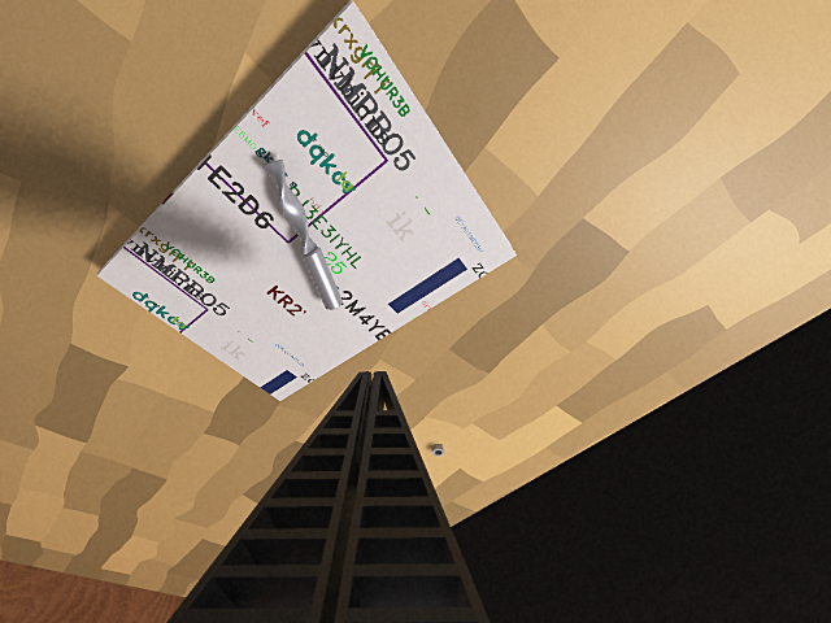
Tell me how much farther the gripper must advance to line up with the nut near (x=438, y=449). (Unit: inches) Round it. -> 3 inches
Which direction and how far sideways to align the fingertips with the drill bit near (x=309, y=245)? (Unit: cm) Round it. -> left 4 centimetres
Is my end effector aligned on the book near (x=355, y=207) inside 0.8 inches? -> no
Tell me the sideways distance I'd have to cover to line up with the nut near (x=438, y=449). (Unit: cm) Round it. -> right 3 centimetres
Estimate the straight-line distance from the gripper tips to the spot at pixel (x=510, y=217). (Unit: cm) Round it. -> 11 centimetres
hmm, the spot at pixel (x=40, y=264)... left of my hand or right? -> left
